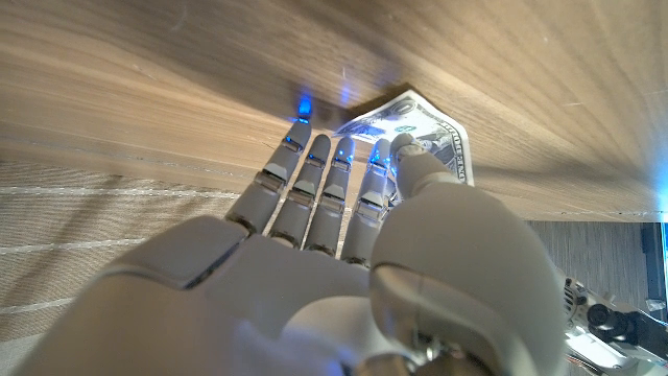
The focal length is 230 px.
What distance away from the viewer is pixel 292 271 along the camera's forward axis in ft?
0.229

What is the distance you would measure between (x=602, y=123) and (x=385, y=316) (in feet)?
0.603

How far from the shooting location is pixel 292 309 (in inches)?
2.47

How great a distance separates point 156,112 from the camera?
180 millimetres

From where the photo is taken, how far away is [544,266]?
5.2 centimetres

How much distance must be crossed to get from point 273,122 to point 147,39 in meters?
0.084

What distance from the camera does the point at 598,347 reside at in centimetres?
20.4

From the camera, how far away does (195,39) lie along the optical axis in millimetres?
102

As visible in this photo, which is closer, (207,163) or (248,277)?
(248,277)

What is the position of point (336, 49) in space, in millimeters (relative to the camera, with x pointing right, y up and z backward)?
(-1, 58, -101)

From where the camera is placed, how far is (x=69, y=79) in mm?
144

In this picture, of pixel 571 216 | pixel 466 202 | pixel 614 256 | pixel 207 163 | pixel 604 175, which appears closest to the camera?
pixel 466 202

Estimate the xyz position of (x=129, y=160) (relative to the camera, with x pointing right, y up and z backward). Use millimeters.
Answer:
(-321, 51, -361)

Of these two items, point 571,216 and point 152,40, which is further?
point 571,216

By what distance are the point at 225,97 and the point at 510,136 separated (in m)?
0.198

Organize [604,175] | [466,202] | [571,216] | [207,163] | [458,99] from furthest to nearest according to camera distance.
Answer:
[571,216] > [207,163] > [604,175] > [458,99] > [466,202]

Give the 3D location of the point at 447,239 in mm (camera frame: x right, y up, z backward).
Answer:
(26, -9, -55)

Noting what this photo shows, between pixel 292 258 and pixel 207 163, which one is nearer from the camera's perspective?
pixel 292 258

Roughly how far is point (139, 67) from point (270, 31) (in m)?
0.086

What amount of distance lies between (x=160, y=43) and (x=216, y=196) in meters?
0.580

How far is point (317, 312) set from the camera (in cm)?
6.3

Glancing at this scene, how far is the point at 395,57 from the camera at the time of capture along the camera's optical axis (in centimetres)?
10.3

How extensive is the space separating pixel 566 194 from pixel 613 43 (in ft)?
1.109
